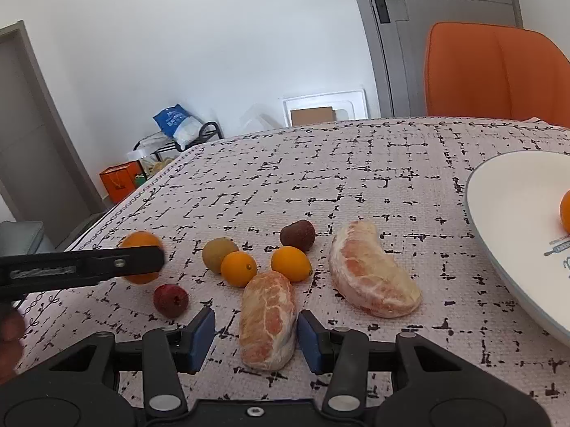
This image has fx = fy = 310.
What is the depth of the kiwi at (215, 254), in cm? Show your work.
True span ≈ 2.6 cm
Edges: (206, 266), (228, 238)
Apparent span = √((228 - 206)² + (266 - 238)²) = 36 px
Depth = focal length × true span / apparent span = 310 × 2.6 / 36 = 22.4 cm
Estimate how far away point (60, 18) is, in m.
1.59
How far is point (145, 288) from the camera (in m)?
0.24
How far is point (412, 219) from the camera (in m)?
0.21
